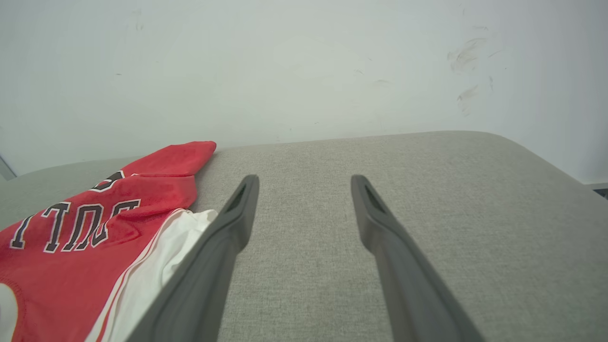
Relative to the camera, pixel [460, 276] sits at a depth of 19 cm.
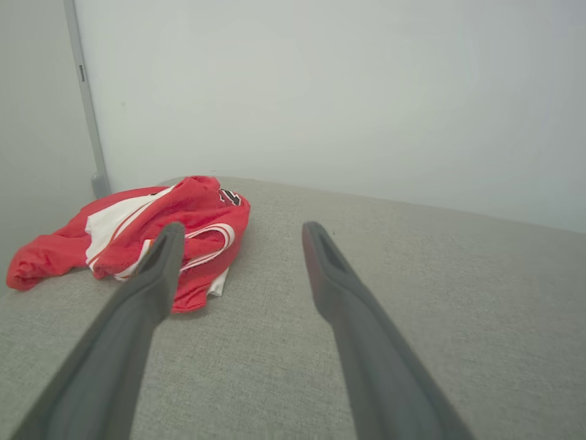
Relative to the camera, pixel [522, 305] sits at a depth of 30 cm.
